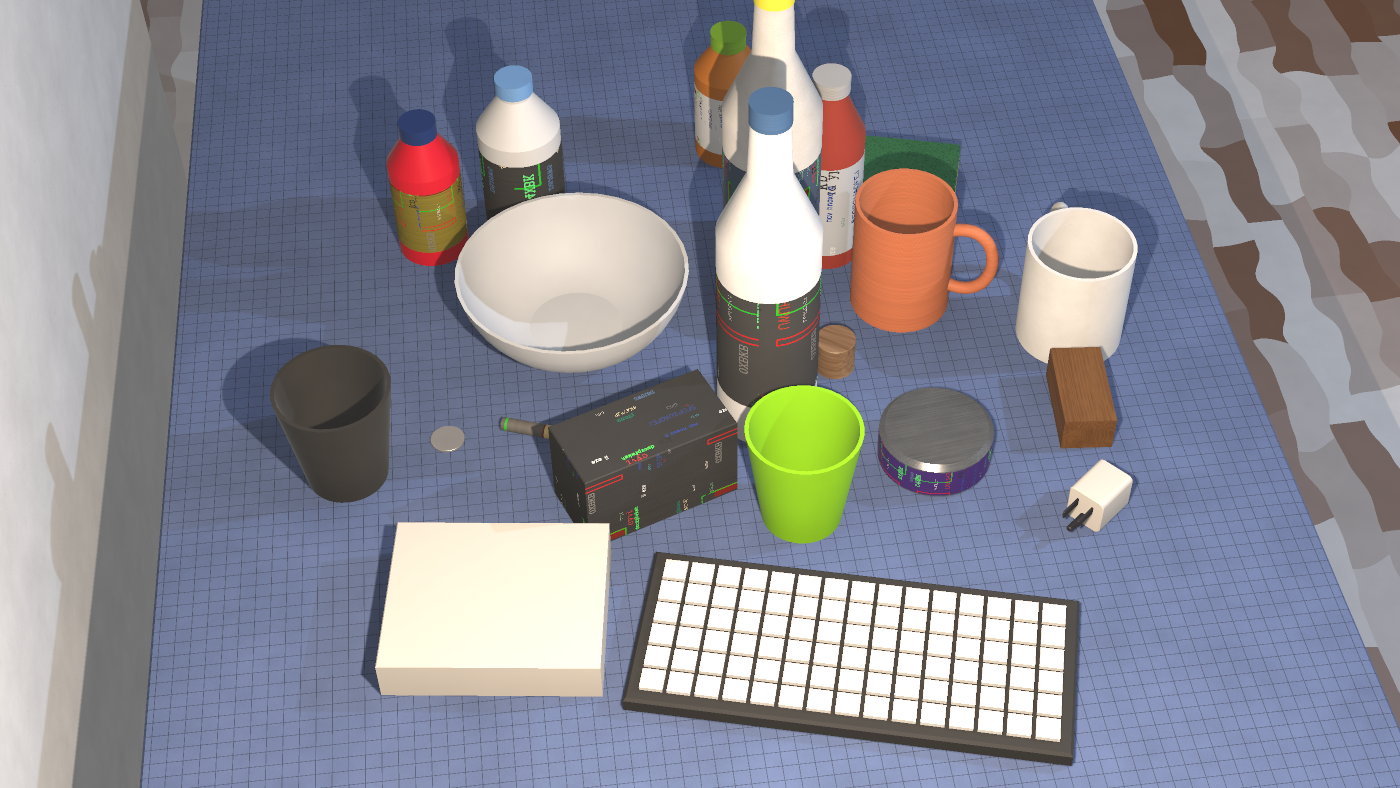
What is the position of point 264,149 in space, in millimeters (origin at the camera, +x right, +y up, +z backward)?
(-383, 215, -1787)

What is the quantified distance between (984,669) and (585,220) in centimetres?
51.5

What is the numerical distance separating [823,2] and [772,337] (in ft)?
1.89

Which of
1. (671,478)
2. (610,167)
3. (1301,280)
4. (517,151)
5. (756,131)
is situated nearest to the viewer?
(756,131)

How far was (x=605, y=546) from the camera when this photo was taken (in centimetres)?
143.4

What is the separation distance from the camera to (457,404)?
1.57 meters

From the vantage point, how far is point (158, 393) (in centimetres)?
196.1

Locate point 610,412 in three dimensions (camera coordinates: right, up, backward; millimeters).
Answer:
(-65, -13, -1466)

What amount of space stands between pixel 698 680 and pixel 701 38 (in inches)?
28.84

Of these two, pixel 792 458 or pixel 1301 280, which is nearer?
pixel 792 458

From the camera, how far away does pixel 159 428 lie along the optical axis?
1949mm

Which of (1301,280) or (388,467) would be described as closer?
(388,467)

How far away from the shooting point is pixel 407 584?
1413mm

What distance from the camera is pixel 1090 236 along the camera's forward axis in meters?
1.59

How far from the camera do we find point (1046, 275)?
5.043ft

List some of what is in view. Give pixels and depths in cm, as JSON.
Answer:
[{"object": "bottle", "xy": [426, 192], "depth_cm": 162.4}, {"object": "cylinder", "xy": [836, 351], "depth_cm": 156.7}]

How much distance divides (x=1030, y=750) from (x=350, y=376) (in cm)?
56.2

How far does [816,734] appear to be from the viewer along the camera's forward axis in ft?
4.48
